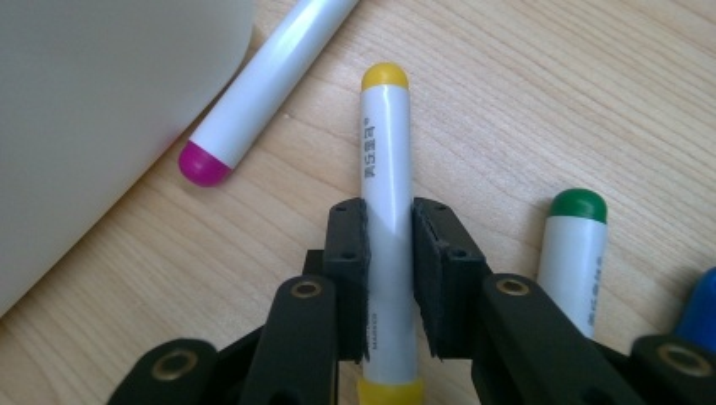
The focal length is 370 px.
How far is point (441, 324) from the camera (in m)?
0.072
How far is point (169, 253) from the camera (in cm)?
11.3
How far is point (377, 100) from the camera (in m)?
0.090
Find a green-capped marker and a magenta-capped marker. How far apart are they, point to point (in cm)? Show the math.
Green-capped marker: pixel (571, 245), depth ≈ 9.7 cm
Magenta-capped marker: pixel (254, 93), depth ≈ 10.7 cm
Gap across the image ≈ 9.7 cm
Depth gap = 10.7 - 9.7 = 1.0 cm
Distance = √(gap across the image² + depth gap²) = √(9.7² + 1.0²) = 9.8 cm
